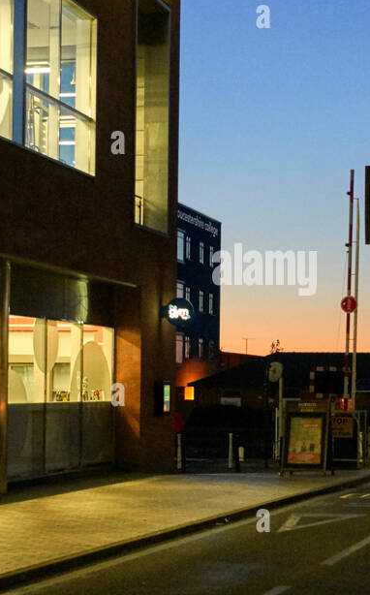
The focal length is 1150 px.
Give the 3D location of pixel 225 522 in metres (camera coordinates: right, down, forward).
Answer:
(0.60, 3.38, 17.18)

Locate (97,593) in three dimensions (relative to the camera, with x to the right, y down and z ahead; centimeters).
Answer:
(-82, 279, 1088)

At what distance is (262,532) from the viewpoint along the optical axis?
15.9 meters

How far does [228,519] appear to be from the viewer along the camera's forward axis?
57.4 feet

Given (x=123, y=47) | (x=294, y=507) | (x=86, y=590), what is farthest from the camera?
(x=123, y=47)

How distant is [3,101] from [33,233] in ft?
7.46

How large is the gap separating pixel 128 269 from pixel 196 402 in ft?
166

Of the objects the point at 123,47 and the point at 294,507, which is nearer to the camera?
the point at 294,507

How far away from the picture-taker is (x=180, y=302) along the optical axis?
1060 inches

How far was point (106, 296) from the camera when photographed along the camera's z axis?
24.8 meters

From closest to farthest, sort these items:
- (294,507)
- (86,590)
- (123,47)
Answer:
(86,590) < (294,507) < (123,47)

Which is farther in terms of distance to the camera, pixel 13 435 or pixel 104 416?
pixel 104 416

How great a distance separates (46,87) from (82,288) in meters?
4.43

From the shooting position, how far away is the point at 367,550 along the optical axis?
45.5 ft

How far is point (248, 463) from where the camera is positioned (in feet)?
110

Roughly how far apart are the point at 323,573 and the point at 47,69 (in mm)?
12148

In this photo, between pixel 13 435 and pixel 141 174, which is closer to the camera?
pixel 13 435

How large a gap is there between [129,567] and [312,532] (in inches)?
163

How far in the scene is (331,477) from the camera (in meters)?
26.5

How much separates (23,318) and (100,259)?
2488mm

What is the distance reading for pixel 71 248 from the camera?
70.7 ft

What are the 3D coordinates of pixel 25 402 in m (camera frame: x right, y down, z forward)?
(-2.92, 1.94, 21.40)

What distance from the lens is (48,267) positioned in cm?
2139
